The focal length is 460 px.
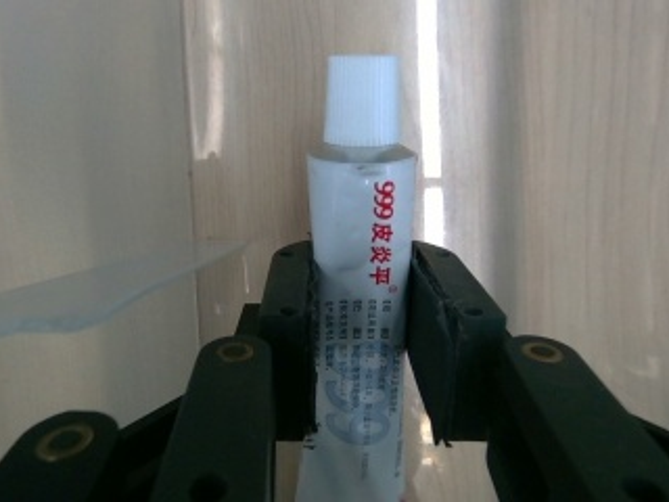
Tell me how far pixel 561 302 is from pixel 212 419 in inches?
4.60

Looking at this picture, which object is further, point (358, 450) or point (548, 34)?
point (548, 34)

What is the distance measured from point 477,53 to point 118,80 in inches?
4.04

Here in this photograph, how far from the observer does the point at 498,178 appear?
0.437ft

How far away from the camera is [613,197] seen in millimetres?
135

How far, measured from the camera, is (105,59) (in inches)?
4.99

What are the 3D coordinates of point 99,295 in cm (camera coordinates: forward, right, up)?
(13.3, -7.0, -1.3)

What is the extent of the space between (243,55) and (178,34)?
0.019 meters

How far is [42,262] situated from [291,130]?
3.32 inches

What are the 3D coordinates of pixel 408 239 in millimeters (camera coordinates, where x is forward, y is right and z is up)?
(93, 15, 2)

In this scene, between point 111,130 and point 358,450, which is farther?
point 111,130

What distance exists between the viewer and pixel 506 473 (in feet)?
0.227

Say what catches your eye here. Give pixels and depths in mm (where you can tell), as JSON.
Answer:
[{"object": "white ointment tube", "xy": [358, 260], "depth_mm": 90}, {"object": "thin clear divider", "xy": [57, 300]}]

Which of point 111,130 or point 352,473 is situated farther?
point 111,130

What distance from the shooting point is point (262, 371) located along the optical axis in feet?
0.220

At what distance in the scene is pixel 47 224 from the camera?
5.20 inches

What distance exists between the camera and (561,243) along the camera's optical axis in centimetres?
13.6

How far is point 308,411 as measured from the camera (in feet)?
0.264
